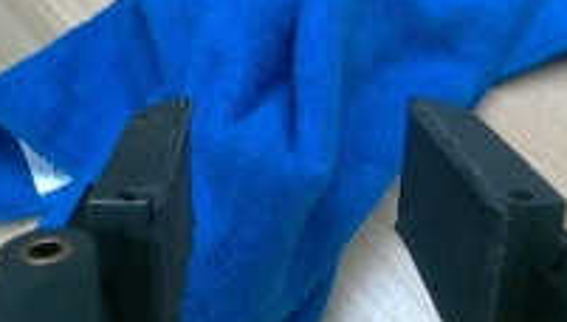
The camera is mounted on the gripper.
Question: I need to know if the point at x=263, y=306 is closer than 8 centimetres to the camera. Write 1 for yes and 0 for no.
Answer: 0

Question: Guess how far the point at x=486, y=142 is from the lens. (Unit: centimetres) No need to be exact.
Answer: 9 centimetres

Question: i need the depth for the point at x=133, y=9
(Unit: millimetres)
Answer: 193 millimetres

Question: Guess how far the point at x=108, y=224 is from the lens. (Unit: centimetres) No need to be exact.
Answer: 7 centimetres

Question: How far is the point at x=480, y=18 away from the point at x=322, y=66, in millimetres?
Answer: 60 millimetres

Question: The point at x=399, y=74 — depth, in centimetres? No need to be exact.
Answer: 18 centimetres

